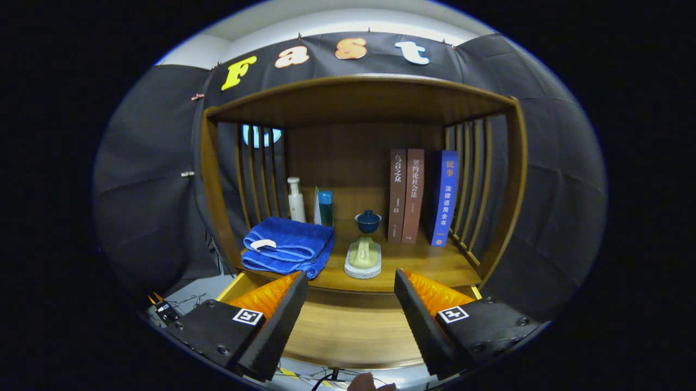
### I'm checking: the folded blue towel at (288, 247) further than 620 millimetres from the camera?
No

### Depth reading at the white bottle at (295, 199) (millimeters)? Roughly is fine. Spell it out.
Four hundred seventy-four millimetres

### How far off is the teal box at (325, 207) from whoever took this picture (millimeters)? Roughly is fine. Spell it out.
Four hundred sixty-five millimetres

### I want to know how far the blue book at (445, 199) is from the white bottle at (295, 199). (Unit: millimeters) Roughly is fine. Spell it out.
Three hundred eighty-one millimetres

### Could you estimate how far point (398, 183) is from the camera (millimeters)? Roughly is fine. Spell it out.
Three hundred eighty-six millimetres

### Quick one: depth of the wooden hutch at (358, 101) (millimeters)? Roughly is fine. Spell it out.
Two hundred seventy millimetres

### Tell me the distance from the viewpoint to the small blue lidded cup at (368, 220). (Unit: millimeters) Roughly is fine. Spell it out.
Four hundred eighty-one millimetres

